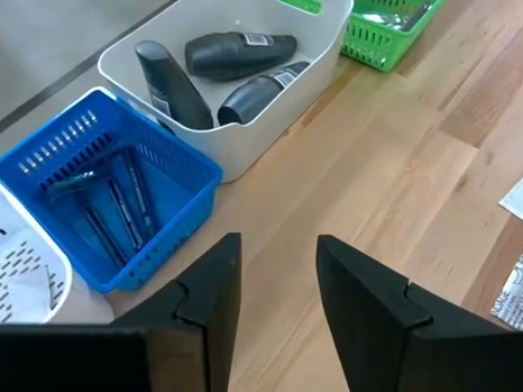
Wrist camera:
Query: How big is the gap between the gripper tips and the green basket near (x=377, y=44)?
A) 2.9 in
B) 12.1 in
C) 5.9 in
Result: B)
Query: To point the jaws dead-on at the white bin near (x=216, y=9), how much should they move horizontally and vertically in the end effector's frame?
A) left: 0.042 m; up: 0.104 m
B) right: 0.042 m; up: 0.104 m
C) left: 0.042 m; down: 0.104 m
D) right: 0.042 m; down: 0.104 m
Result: A)
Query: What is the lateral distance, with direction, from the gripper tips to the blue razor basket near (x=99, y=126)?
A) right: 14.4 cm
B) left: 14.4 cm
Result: B)
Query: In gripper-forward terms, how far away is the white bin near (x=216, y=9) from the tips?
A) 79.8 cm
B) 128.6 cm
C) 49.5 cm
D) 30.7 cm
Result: D)
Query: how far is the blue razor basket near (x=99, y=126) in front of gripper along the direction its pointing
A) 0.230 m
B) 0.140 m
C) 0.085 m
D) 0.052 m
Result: A)
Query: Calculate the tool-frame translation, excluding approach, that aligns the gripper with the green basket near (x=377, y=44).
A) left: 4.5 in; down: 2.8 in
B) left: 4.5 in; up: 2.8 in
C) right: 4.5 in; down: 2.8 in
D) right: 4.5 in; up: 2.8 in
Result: D)
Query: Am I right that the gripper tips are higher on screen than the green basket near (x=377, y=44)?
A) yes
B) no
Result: B)
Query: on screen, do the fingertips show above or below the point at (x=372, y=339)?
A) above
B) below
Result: A)
